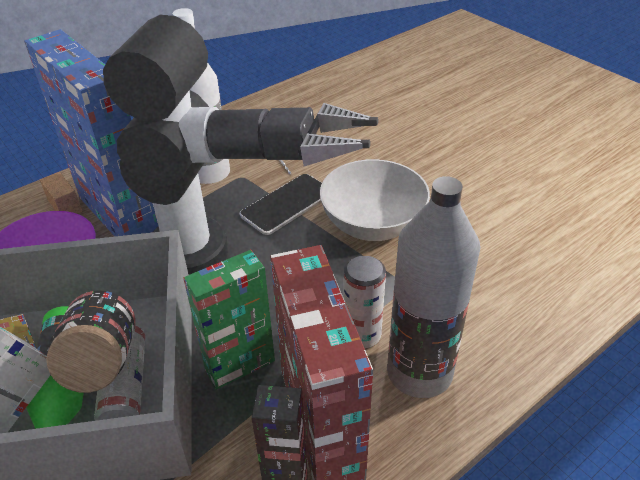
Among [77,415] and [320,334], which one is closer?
[320,334]

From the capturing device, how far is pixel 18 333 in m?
0.86

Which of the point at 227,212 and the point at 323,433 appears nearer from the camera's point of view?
the point at 323,433

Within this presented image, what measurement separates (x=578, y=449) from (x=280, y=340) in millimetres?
1174

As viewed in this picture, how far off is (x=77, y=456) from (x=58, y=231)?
477 mm

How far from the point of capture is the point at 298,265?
2.266 ft

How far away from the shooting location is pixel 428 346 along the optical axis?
749mm

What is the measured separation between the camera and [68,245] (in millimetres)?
867

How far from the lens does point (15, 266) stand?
87.3cm

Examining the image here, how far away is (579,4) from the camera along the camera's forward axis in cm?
358.5

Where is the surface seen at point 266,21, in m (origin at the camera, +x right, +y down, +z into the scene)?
(-0.283, -1.156, 3.390)

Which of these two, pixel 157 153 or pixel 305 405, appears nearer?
pixel 305 405

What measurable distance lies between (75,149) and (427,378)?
2.067 ft

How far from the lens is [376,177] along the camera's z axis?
110.1 centimetres

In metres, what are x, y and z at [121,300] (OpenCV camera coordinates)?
(-0.244, 0.074, 0.789)

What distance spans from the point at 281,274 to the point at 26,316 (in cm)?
46.4

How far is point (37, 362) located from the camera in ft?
2.40
